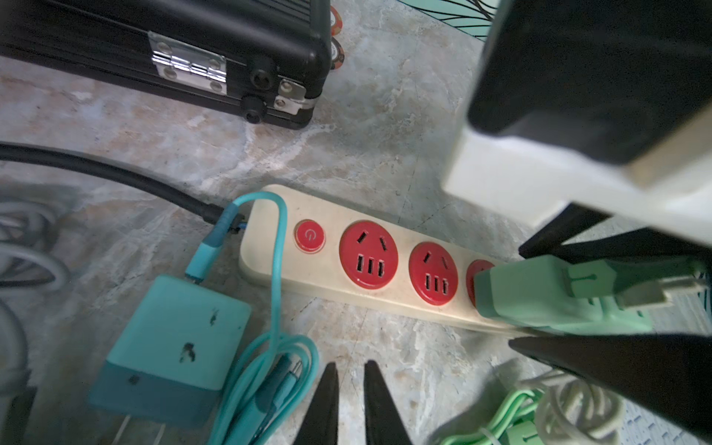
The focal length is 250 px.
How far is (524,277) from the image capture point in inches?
5.28

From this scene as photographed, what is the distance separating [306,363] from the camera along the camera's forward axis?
0.123 m

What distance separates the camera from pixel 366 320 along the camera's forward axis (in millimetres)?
160

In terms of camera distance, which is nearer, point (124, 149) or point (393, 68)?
point (124, 149)

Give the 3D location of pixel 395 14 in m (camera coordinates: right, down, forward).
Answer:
(0.054, -0.240, 0.300)

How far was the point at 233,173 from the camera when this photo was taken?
158mm

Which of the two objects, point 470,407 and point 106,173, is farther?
point 470,407

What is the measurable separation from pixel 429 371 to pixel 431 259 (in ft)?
0.235

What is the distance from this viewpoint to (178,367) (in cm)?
9.6

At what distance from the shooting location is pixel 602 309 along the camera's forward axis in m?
0.117

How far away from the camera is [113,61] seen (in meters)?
0.123

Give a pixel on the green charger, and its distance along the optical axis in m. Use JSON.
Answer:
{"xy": [539, 293], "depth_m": 0.125}

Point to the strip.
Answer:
(270, 239)

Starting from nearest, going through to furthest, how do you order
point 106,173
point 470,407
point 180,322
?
point 180,322
point 106,173
point 470,407

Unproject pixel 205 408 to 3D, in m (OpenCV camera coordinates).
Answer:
(-0.057, 0.066, 0.097)

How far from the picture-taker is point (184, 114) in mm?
157

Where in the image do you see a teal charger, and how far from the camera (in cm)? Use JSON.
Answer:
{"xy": [173, 331], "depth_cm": 9.9}

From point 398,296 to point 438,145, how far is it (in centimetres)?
16.7

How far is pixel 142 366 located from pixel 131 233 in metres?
0.066

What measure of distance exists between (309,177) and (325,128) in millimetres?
46
